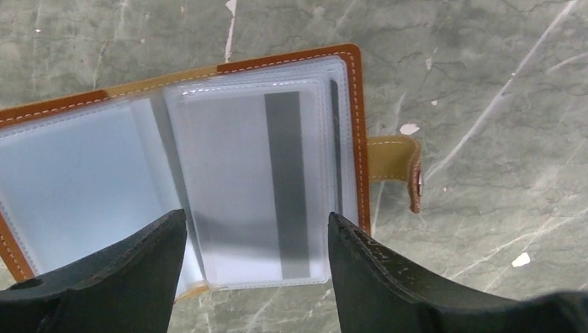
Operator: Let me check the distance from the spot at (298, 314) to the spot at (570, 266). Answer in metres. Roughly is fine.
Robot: 0.16
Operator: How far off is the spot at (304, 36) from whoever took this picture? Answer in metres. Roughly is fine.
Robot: 0.15
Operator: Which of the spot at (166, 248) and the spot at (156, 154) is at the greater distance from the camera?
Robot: spot at (156, 154)
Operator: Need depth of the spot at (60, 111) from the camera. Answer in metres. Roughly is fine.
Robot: 0.12
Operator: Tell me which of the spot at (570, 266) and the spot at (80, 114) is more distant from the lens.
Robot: spot at (570, 266)
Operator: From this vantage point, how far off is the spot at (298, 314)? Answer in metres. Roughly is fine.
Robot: 0.20
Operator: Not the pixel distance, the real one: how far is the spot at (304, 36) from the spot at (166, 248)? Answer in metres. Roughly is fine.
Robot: 0.10
